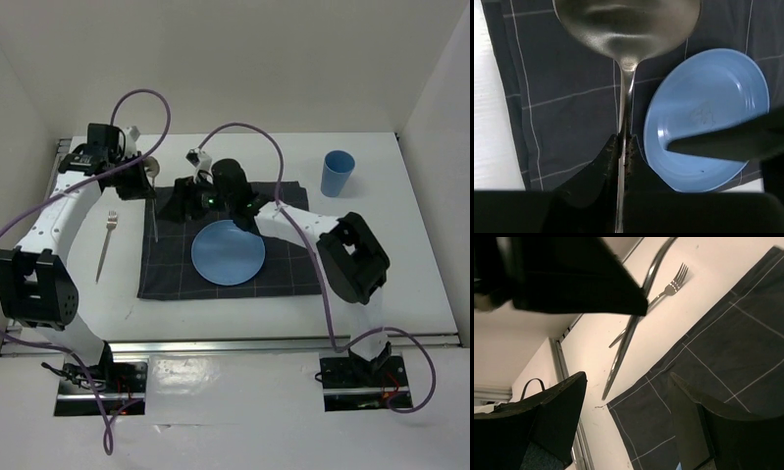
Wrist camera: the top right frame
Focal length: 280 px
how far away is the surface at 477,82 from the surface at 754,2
346mm
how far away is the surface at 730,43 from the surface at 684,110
107mm
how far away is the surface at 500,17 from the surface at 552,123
116mm
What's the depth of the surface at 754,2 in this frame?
361mm
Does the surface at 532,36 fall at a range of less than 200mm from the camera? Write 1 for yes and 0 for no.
0
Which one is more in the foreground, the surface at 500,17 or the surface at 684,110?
The surface at 500,17
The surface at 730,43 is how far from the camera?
366mm
